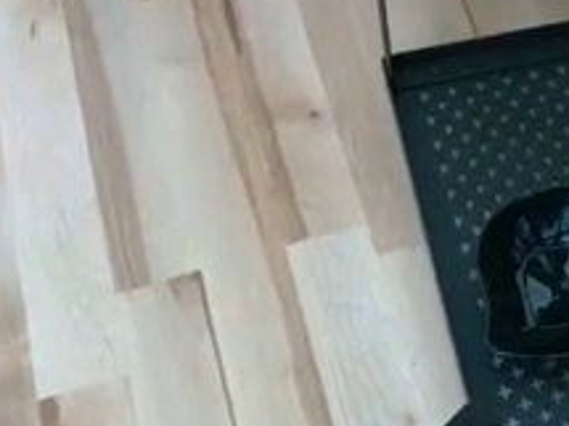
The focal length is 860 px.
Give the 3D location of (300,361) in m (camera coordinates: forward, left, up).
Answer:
(0.423, -0.009, -0.072)

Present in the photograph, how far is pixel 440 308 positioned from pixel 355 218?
0.068m

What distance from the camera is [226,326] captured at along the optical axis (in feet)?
1.440

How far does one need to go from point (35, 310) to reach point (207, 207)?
0.098 metres

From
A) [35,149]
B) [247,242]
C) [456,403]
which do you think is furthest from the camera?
[35,149]

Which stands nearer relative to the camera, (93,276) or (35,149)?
(93,276)

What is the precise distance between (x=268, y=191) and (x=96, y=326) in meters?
0.110

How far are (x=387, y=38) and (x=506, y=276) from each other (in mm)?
144

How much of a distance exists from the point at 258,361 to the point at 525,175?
0.557 feet

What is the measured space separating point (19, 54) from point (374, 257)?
242 mm

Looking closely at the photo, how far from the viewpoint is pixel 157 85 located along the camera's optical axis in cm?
51.5

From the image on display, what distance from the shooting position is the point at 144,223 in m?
0.474

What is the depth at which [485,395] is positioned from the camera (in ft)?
1.298

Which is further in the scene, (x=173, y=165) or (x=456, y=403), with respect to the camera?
(x=173, y=165)

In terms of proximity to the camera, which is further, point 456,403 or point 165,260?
point 165,260

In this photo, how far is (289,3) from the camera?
0.529 m

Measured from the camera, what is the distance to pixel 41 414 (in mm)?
434

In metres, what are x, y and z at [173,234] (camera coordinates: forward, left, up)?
(0.469, 0.054, -0.012)

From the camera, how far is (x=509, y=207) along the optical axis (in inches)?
16.04

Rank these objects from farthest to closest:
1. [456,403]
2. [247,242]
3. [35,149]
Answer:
[35,149] > [247,242] > [456,403]

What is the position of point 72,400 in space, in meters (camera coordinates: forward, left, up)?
(0.434, 0.098, -0.091)

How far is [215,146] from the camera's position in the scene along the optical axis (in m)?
0.490

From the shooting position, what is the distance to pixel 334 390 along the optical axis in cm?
41.3
